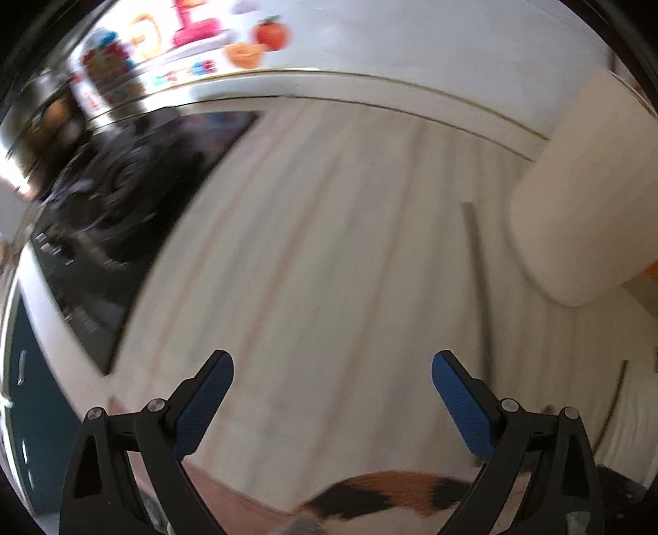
Compute the depth of the dark stove at column 123, row 197 in camera coordinates.
A) 0.23 m B) 0.07 m C) 0.10 m D) 0.15 m

A)

Find the distance between point column 509, row 107 and the dark stove at column 123, row 197.
A) 0.28 m B) 0.50 m

B)

quick q: the striped cloth at column 329, row 226 farther from cam than point column 237, row 155?
A) No B) Yes

A)

What's the depth of point column 509, row 107 in this frame?
A) 0.20 m B) 0.10 m

A)

In the actual world, the striped cloth at column 329, row 226 is how far from point column 237, row 155?
A) 0.07 m B) 0.05 m C) 0.11 m D) 0.16 m

D)

between point column 477, row 164 and point column 343, row 349 which is further from camera
A) point column 343, row 349 B) point column 477, row 164

B)

How far does point column 265, row 404 sit from point column 189, row 268?
A) 0.08 m B) 0.14 m

B)

Please report the distance between the lens and the thin dark stick at column 479, row 280.
A) 0.19 m B) 0.61 m C) 0.34 m

A)

